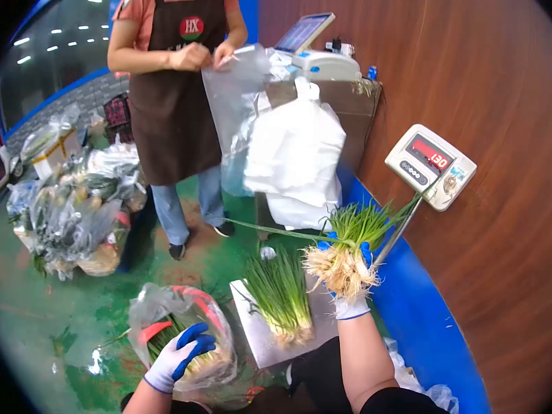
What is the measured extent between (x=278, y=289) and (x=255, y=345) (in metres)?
0.257

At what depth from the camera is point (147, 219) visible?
48.13 inches

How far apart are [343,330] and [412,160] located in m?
0.447

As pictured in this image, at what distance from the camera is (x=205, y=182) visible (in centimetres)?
104.0

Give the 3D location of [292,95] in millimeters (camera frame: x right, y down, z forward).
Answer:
(49, -371, 636)

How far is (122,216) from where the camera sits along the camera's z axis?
949mm

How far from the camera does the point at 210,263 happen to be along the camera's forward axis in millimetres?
1143

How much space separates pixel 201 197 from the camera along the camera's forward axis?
1.121 metres

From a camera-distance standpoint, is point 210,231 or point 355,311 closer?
point 355,311

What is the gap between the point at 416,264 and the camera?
0.671m

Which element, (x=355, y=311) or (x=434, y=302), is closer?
(x=355, y=311)

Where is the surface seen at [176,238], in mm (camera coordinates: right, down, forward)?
(-569, 175, 1110)

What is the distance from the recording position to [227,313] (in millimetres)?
932

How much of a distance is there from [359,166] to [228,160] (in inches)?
24.42

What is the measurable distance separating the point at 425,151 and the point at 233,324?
1022mm

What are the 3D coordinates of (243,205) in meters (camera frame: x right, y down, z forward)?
(-0.224, -0.011, 1.482)

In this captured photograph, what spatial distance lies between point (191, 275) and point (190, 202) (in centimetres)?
59.4

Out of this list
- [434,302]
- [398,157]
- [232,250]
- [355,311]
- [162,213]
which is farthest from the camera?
[232,250]

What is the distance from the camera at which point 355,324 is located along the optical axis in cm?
32.6

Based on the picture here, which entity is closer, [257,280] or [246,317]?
[246,317]

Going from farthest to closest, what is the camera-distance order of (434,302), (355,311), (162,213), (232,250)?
1. (232,250)
2. (162,213)
3. (434,302)
4. (355,311)

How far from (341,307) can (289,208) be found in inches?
20.87

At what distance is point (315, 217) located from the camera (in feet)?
2.689
